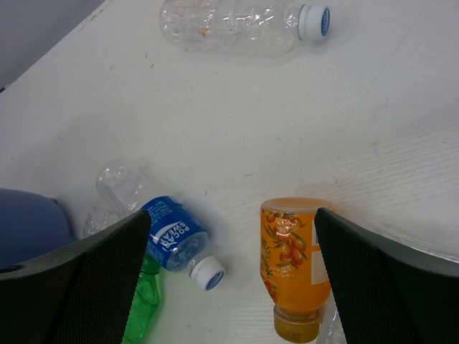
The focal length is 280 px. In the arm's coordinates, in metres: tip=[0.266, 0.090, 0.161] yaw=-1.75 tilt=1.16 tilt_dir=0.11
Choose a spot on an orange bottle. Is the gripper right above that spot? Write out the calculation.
Orange bottle: pixel (292, 266)
Where the gripper would land: (290, 216)
Error right in the image ≈ -0.003 m
Error up in the image ≈ -0.037 m
Image right, in the arm's axes = (cos(yaw), sin(yaw)) = (cos(-1.75), sin(-1.75)) = (-0.178, -0.984)
Image up, in the arm's axes = (-sin(yaw), cos(yaw)) = (0.984, -0.178)
Move = error right × image right + error up × image up = -0.003 × (-0.178, -0.984) + (-0.037) × (0.984, -0.178) = (-0.036, 0.010) m
Goal = tip + move = (0.266, 0.090) + (-0.036, 0.010) = (0.230, 0.100) m
Length of the move = √((-0.036)² + 0.010²) = 0.037 m
Lined up (within 0.02 m)? 0.037 ≥ 0.02, so no
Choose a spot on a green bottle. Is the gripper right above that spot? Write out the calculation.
Green bottle: pixel (147, 300)
Where the gripper would land: (290, 216)
Error right in the image ≈ -0.219 m
Error up in the image ≈ -0.098 m
Image right, in the arm's axes = (cos(yaw), sin(yaw)) = (cos(-1.75), sin(-1.75)) = (-0.178, -0.984)
Image up, in the arm's axes = (-sin(yaw), cos(yaw)) = (0.984, -0.178)
Move = error right × image right + error up × image up = -0.219 × (-0.178, -0.984) + (-0.098) × (0.984, -0.178) = (-0.057, 0.233) m
Goal = tip + move = (0.266, 0.090) + (-0.057, 0.233) = (0.209, 0.323) m
Length of the move = √((-0.057)² + 0.233²) = 0.240 m
Lined up (within 0.02 m)? 0.240 ≥ 0.02, so no
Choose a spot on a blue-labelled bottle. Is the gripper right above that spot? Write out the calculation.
Blue-labelled bottle: pixel (179, 238)
Where the gripper would land: (290, 216)
Error right in the image ≈ -0.130 m
Error up in the image ≈ -0.017 m
Image right, in the arm's axes = (cos(yaw), sin(yaw)) = (cos(-1.75), sin(-1.75)) = (-0.178, -0.984)
Image up, in the arm's axes = (-sin(yaw), cos(yaw)) = (0.984, -0.178)
Move = error right × image right + error up × image up = -0.130 × (-0.178, -0.984) + (-0.017) × (0.984, -0.178) = (0.006, 0.131) m
Goal = tip + move = (0.266, 0.090) + (0.006, 0.131) = (0.272, 0.221) m
Length of the move = √(0.006² + 0.131²) = 0.131 m
Lined up (within 0.02 m)? 0.131 ≥ 0.02, so no
